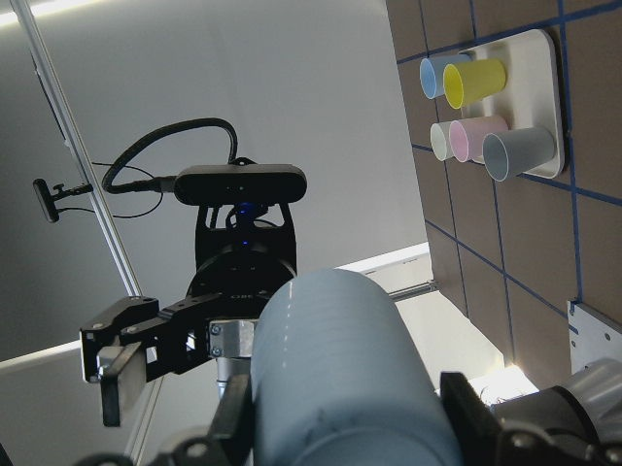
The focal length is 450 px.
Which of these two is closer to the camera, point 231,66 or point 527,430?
point 527,430

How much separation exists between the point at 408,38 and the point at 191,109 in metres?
1.187

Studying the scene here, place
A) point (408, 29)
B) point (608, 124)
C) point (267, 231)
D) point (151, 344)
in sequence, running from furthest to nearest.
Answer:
point (408, 29) → point (608, 124) → point (267, 231) → point (151, 344)

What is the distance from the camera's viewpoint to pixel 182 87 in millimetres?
1983

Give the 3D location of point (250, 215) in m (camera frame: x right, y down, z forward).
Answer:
(-0.048, -0.015, 0.347)

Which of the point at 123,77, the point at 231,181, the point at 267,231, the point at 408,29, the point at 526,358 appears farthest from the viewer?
the point at 123,77

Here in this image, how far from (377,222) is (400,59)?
3.856 feet

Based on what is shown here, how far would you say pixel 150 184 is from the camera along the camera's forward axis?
1.207 feet

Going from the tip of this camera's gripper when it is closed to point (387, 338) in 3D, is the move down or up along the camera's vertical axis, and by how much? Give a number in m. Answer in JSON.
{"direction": "up", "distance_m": 0.023}

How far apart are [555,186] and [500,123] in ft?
0.500

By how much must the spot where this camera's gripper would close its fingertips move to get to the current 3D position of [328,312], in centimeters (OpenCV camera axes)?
(-0.6, -3.0, 0.3)

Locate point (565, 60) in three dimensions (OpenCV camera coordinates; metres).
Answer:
(0.343, -0.236, 0.609)

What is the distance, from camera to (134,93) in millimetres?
1972

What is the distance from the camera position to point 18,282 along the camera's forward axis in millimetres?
2213

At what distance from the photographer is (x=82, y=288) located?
7.411 feet

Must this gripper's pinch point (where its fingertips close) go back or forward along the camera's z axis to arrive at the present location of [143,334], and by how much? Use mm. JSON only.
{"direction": "forward", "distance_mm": 112}

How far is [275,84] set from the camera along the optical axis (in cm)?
202.1

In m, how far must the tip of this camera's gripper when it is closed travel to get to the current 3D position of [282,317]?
0.038

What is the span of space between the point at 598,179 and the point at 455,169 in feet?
1.556

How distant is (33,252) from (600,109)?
2349 millimetres

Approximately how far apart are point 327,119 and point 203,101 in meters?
0.563

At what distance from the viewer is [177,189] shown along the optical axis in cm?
33.3

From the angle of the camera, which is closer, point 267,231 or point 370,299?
point 370,299

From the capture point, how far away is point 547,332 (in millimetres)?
860

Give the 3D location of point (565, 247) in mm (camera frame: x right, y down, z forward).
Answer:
(410, 21, 730)

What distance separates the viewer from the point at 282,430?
12.4 centimetres

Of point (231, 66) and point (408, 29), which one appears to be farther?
point (231, 66)
